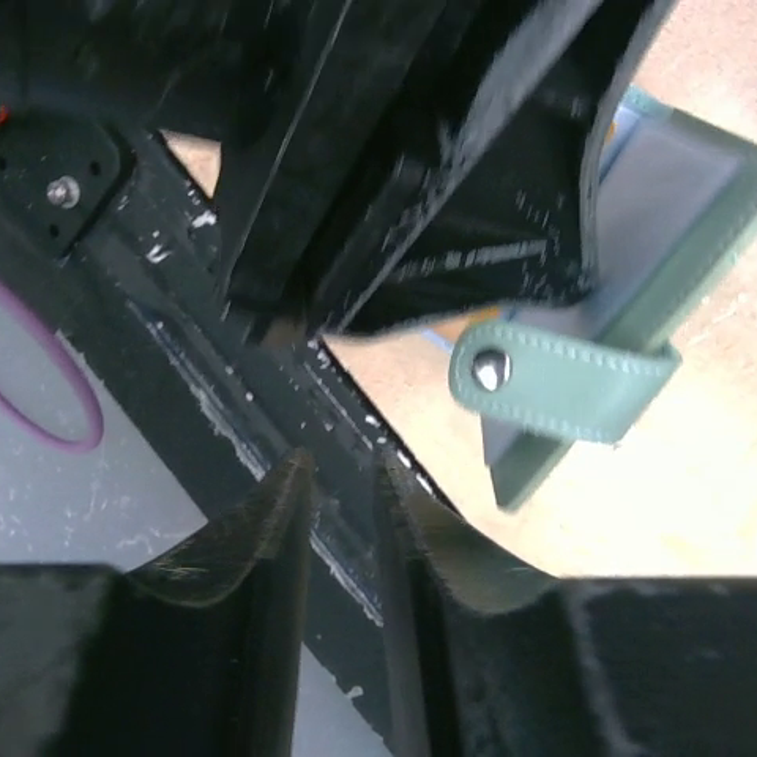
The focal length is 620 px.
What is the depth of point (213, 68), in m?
0.079
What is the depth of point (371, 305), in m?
0.130
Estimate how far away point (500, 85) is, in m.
0.078
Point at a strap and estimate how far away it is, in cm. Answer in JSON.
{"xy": [562, 387], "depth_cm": 13.1}
